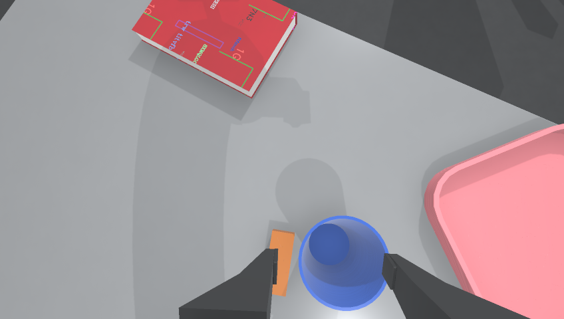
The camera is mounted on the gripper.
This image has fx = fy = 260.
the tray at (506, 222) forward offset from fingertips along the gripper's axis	195 mm
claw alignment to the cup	right by 48 mm / down by 113 mm
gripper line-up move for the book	left by 126 mm / up by 189 mm
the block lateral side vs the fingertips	left
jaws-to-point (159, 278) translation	left by 202 mm / down by 145 mm / forward by 180 mm
